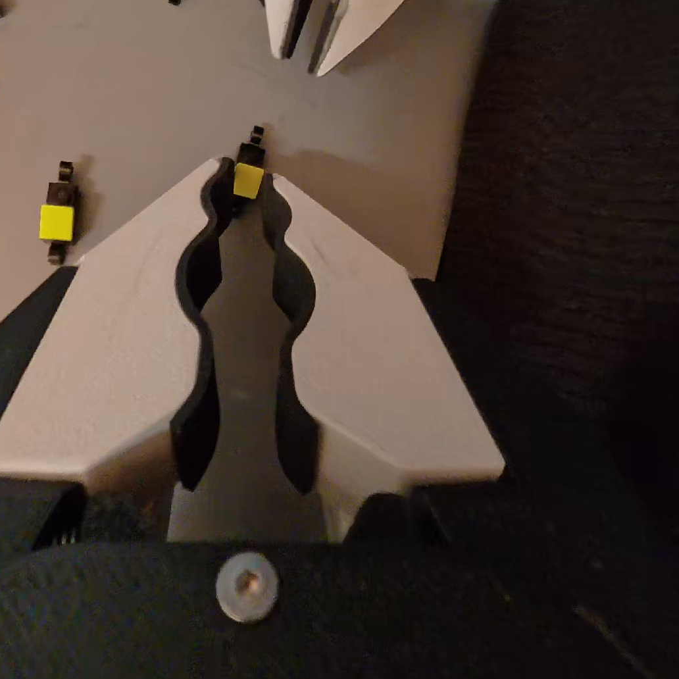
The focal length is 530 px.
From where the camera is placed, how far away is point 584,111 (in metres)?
0.166

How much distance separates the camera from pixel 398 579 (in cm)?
5.8

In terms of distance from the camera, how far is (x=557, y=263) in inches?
6.52

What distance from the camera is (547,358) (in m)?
0.164

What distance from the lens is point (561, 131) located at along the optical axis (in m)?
0.168

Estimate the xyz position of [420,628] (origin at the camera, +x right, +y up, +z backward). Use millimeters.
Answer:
(6, -25, -56)

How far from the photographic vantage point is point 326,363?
0.268ft

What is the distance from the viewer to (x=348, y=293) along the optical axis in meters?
0.094

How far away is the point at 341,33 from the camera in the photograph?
0.117m

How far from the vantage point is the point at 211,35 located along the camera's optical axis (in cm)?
15.1

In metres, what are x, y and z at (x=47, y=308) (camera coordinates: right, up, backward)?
(-0.049, 0.005, -0.082)

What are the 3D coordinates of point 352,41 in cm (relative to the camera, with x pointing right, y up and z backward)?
(0.4, 7.4, -12.1)
